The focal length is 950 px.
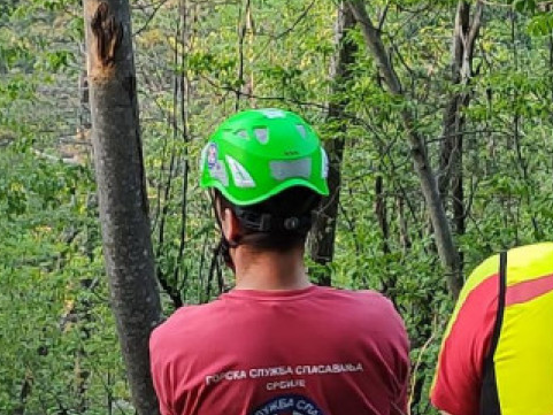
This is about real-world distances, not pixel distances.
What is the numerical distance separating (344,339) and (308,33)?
10.7 metres

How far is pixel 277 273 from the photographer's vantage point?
2628mm

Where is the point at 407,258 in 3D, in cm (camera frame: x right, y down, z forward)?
(154, 59, 1108)

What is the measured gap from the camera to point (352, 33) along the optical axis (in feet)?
31.6

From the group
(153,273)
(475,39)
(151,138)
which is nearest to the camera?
(153,273)

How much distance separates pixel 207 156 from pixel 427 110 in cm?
929

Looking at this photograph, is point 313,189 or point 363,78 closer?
point 313,189

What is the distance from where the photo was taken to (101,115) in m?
4.31

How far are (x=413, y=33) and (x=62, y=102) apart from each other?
9436 millimetres

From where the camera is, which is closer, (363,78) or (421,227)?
(363,78)

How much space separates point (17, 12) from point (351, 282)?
5368 millimetres

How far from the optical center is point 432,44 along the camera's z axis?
13708 millimetres

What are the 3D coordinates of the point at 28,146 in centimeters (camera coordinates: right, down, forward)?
(-327, -81, 1297)

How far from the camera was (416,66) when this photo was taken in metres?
13.6

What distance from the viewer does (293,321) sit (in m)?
2.54

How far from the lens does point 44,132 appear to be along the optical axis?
16196 millimetres

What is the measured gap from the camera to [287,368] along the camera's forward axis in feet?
8.16

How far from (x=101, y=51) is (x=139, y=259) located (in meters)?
0.93

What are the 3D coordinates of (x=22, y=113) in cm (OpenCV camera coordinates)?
(-413, -154, 1601)

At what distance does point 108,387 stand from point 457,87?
8.24m

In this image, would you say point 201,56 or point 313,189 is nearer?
point 313,189

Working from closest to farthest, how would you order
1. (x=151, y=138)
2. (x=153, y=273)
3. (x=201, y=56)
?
(x=153, y=273) < (x=201, y=56) < (x=151, y=138)

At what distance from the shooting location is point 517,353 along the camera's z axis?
1.63m
